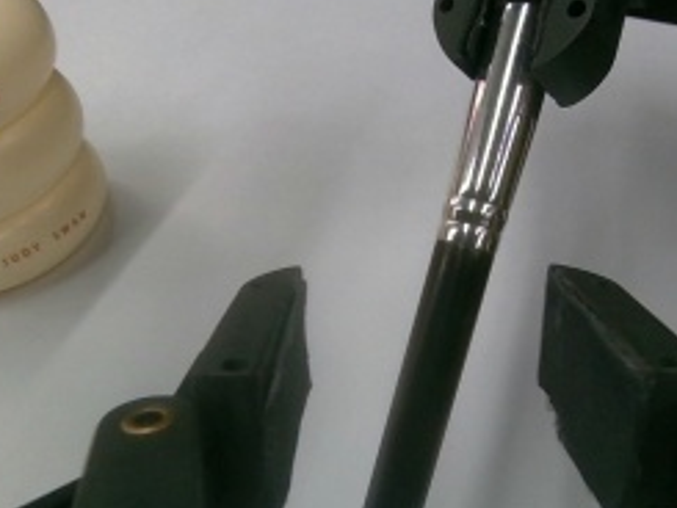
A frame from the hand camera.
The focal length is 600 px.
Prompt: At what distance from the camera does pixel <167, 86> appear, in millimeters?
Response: ~362 mm

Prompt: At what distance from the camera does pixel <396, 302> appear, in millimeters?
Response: ~243 mm

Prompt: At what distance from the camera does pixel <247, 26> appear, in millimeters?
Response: ~418 mm

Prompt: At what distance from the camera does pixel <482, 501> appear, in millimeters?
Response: ~185 mm

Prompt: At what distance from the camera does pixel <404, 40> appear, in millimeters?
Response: ~402 mm

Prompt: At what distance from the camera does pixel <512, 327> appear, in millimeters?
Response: ~233 mm

